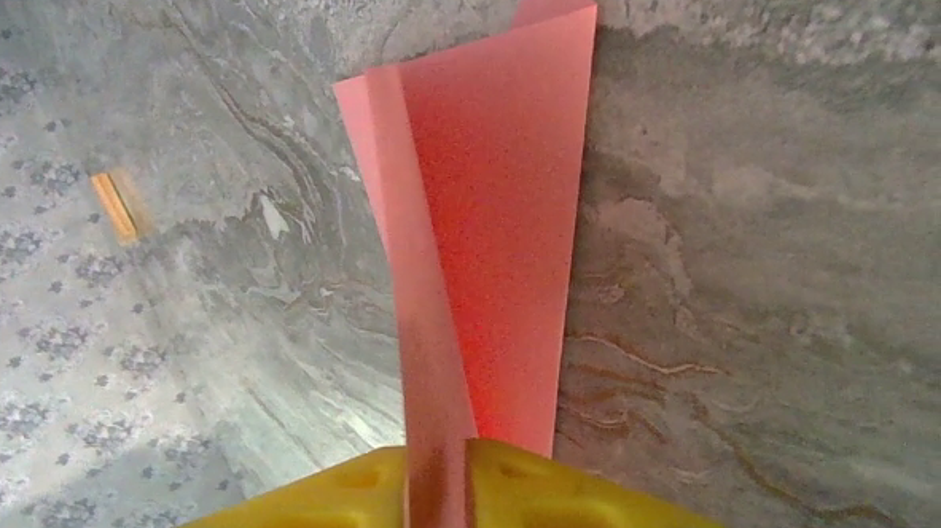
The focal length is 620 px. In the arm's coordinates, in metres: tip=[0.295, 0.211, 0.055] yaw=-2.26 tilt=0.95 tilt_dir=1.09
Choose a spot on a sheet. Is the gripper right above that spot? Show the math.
Sheet: at (503, 221)
Going straight down, the gripper lands at: (616, 355)
Gap right in the image: about -0.019 m
Gap up in the image: about 0.025 m
Image right, in the arm's axes = (cos(yaw), sin(yaw)) = (cos(-2.26), sin(-2.26)) = (-0.636, -0.772)
Image up, in the arm's axes = (-sin(yaw), cos(yaw)) = (0.772, -0.636)
Move = gap right * image right + gap up * image up = -0.019 * (-0.636, -0.772) + 0.025 * (0.772, -0.636) = (0.031, -0.001) m
New position = tip + move = (0.295, 0.211) + (0.031, -0.001) = (0.326, 0.210) m
Length of the move = sqrt(0.031^2 + (-0.001)^2) = 0.031 m
Lined up (within 0.02 m)? 0.031 >= 0.02, so no
